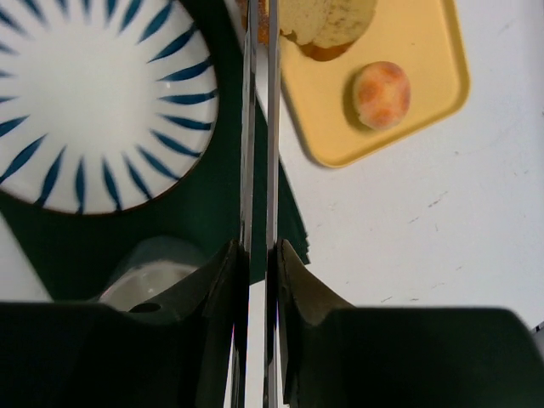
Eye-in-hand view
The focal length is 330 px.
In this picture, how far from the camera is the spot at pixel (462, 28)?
38.6 cm.
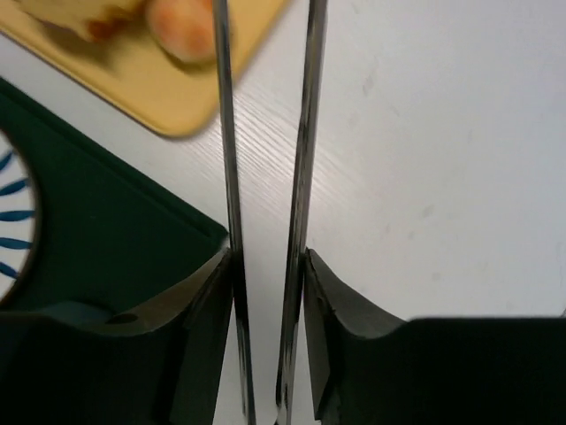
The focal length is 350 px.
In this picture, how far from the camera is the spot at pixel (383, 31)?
30.5 cm.
